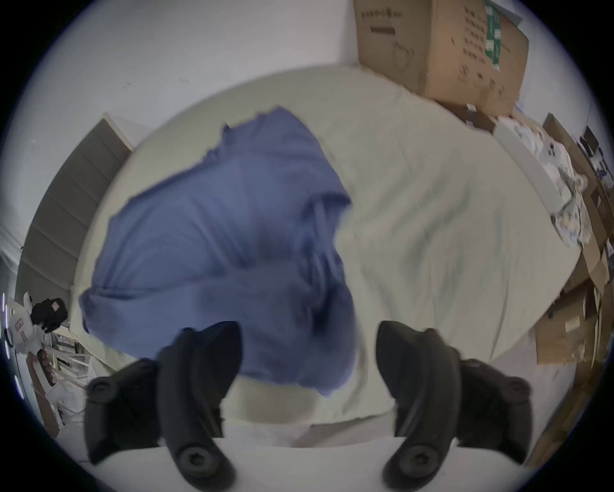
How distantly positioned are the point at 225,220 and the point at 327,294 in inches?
6.75

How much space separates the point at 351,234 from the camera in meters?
0.202

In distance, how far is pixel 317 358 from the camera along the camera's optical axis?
0.161 metres

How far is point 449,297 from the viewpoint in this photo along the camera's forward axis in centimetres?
15.3

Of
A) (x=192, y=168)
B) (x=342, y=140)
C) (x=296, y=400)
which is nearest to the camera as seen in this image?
(x=296, y=400)

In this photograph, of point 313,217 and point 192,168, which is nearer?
point 313,217

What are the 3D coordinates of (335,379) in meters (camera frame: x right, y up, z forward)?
(0.027, -0.124, 0.138)

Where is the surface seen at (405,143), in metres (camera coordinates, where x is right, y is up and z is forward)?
(0.172, 0.181, 0.256)

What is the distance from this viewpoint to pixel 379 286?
6.83 inches

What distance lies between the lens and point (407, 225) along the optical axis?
195mm

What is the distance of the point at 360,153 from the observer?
25.4cm

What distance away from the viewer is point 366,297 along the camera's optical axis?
172 mm

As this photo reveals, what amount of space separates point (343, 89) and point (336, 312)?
0.565 metres

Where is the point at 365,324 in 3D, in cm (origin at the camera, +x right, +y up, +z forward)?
(5.7, -7.6, 16.1)

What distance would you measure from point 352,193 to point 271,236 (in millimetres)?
120

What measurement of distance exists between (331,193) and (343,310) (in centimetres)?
14.9

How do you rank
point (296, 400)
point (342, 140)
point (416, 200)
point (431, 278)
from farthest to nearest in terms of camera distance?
point (342, 140) > point (416, 200) > point (431, 278) > point (296, 400)

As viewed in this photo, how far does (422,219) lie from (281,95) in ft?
1.711

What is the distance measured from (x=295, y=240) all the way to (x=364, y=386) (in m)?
0.185

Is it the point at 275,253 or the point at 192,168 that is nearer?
the point at 275,253

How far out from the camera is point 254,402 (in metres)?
0.142

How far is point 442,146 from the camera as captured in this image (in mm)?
247

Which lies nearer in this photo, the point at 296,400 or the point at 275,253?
the point at 296,400
